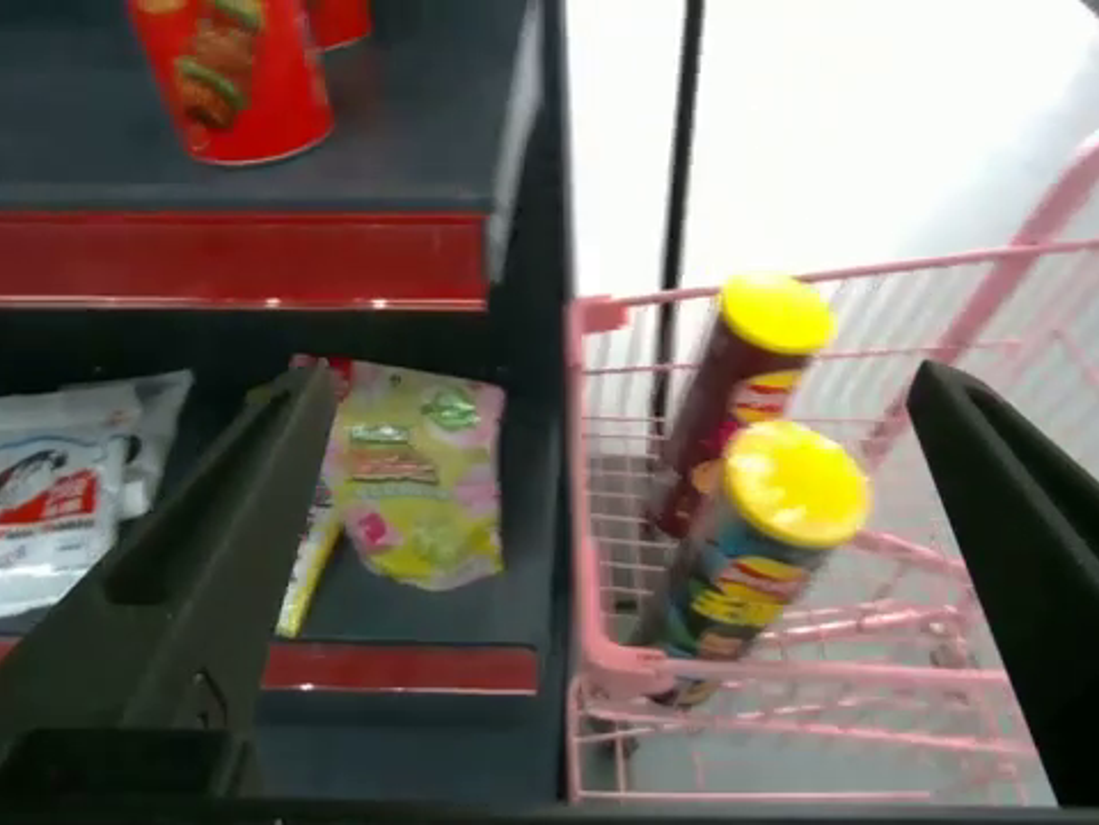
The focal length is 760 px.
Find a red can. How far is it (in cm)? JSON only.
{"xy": [230, 46], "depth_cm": 29.3}
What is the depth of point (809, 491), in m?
0.346
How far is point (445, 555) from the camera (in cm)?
63.4
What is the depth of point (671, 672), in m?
0.386
